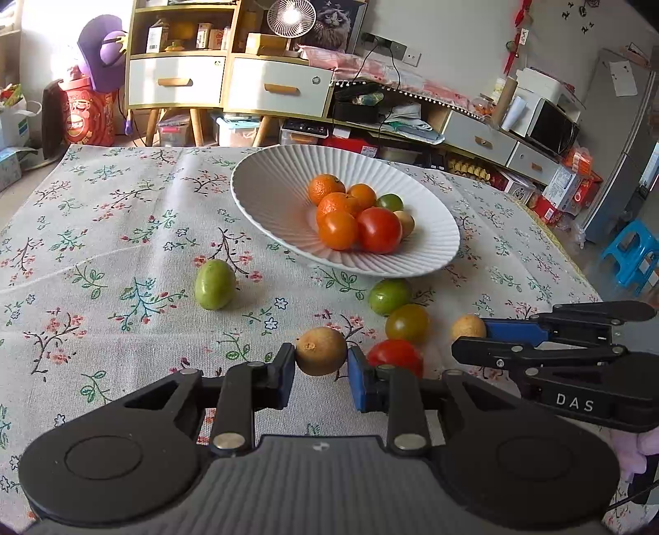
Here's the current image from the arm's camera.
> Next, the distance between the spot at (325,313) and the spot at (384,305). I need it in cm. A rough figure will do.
4 centimeters
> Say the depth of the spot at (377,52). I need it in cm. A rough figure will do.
105 centimeters
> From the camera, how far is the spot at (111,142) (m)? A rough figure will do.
0.97 meters
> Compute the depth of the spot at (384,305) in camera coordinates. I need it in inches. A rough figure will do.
8 inches
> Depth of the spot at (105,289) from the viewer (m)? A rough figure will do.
0.18 meters
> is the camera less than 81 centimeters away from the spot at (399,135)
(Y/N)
N
